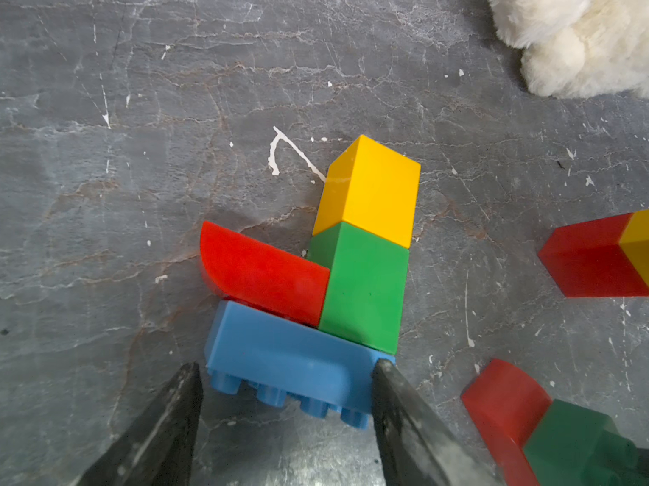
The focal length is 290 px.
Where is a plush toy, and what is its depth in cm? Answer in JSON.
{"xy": [604, 33], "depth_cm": 19.2}
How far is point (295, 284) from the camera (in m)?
0.098
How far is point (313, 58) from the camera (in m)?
0.166
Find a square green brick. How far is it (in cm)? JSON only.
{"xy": [367, 262], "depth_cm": 10.9}
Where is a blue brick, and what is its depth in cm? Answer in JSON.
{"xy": [290, 359], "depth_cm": 9.2}
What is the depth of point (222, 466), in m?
0.106
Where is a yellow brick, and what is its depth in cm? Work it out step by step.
Position in the image: (372, 179)
Endpoints: (362, 229), (375, 141)
Size in pixels = √((375 − 362)² + (229 − 141)²) = 89 px
Real size ≈ 3.7 cm
Distance from the camera = focal length × real size / size in pixels = 290 × 3.7 / 89 = 12.1 cm
